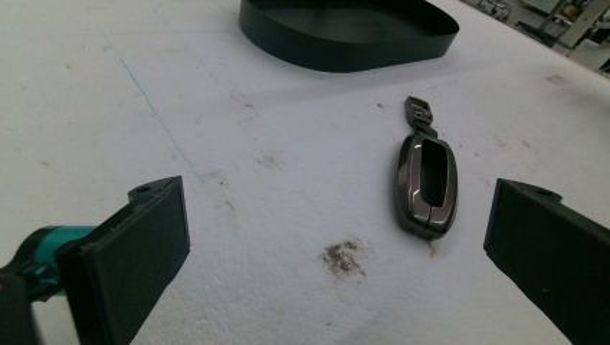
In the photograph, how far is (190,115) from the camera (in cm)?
20.6

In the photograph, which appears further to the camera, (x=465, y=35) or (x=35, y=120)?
(x=465, y=35)

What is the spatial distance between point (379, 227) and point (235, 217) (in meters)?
0.081

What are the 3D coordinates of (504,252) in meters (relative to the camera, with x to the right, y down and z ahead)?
(0.056, 0.023, 0.088)

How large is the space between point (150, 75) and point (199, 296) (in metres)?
0.169

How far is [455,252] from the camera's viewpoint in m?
0.181

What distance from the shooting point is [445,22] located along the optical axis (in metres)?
0.424

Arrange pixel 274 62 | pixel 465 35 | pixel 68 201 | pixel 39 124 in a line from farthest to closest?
pixel 465 35
pixel 274 62
pixel 39 124
pixel 68 201

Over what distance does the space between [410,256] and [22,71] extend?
263 mm

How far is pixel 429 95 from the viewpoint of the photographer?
0.311 metres

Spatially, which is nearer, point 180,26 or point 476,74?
point 180,26

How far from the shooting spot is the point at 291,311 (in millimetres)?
136

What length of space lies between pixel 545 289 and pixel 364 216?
111mm

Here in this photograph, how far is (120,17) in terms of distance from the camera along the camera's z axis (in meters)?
0.270

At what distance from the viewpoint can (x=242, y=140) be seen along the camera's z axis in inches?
7.95

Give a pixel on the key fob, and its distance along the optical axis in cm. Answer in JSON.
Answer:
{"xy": [426, 186], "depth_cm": 19.5}

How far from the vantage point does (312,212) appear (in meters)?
0.177

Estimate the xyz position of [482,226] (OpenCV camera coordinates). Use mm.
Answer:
(115, 35, 201)
